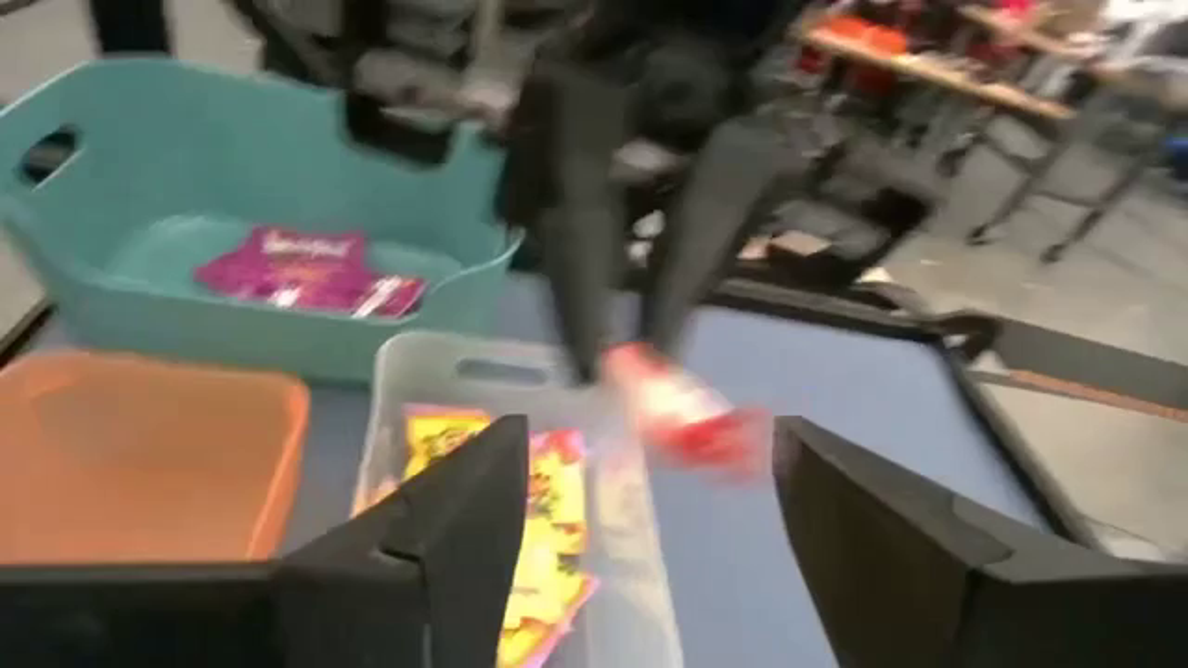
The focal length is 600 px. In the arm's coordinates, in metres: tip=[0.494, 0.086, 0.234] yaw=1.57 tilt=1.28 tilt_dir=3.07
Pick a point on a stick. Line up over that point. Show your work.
Stick: pixel (676, 418)
Going straight down, the gripper lands at: (655, 438)
Offset right in the picture ≈ 0.004 m
Offset up in the picture ≈ 0.004 m
Picture right, in the arm's axes = (cos(yaw), sin(yaw)) = (cos(1.57), sin(1.57)) = (0.001, 1.000)
Picture up, in the arm's axes = (-sin(yaw), cos(yaw)) = (-1.000, 0.001)
Move = offset right * picture right + offset up * picture up = 0.004 * (0.001, 1.000) + 0.004 * (-1.000, 0.001) = (-0.004, 0.004) m
Target = tip + move = (0.494, 0.086) + (-0.004, 0.004) = (0.490, 0.090) m
Distance to move = sqrt((-0.004)^2 + 0.004^2) = 0.006 m
Lined up before the move (within 0.02 m)? 0.006 < 0.02, so yes
